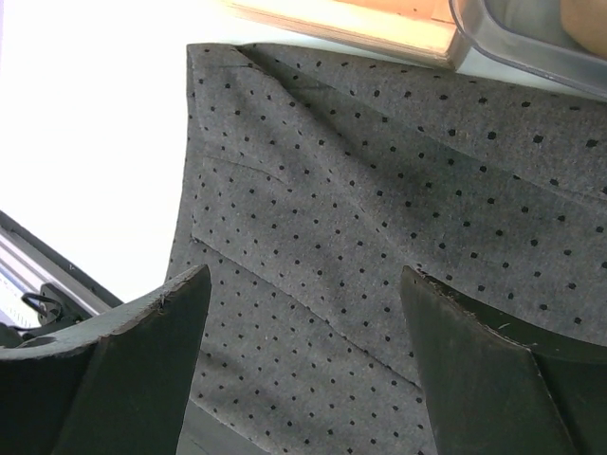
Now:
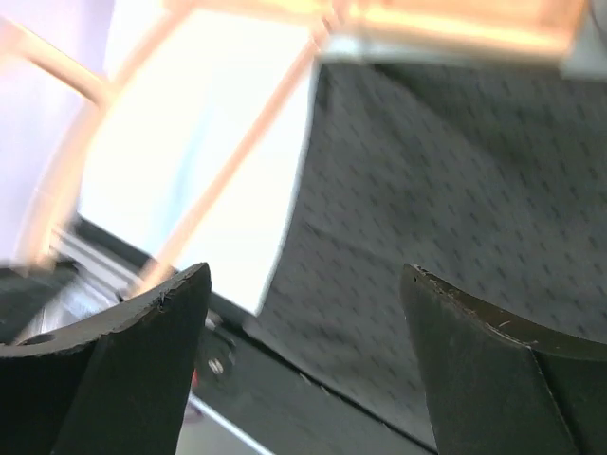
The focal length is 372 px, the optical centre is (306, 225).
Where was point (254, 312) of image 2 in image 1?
hidden
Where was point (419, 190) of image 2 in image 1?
[304, 207]
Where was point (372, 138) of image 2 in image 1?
[246, 146]
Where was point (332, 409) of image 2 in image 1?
[227, 432]
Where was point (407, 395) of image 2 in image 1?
[285, 435]
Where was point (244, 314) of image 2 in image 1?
hidden
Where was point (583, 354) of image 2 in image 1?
on the gripper
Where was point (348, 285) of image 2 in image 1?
[234, 309]
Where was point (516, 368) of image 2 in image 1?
on the gripper
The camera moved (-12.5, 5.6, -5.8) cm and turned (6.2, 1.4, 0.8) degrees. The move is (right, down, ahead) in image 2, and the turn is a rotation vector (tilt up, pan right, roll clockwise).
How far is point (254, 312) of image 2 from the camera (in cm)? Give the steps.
In image 1: hidden, so can't triangulate
Estimated depth ≈ 48.4 cm
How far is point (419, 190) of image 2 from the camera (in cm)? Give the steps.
In image 1: (304, 207)
Lens distortion: small
Without the rotation = (304, 207) rotated by (-6.2, -1.4, -0.8) degrees = (295, 247)
Shift in x = 295 − 419 = -124 px
Pixels from centre = 295 − 306 = -11 px
Depth = (focal length × move right − pixels from centre × move ahead) ÷ shift = (372 × (-12.5) − (-11) × (-5.8)) ÷ (-124) = (-4650 − 63.8) ÷ (-124) = -4713.8 ÷ (-124) = 38.0 cm
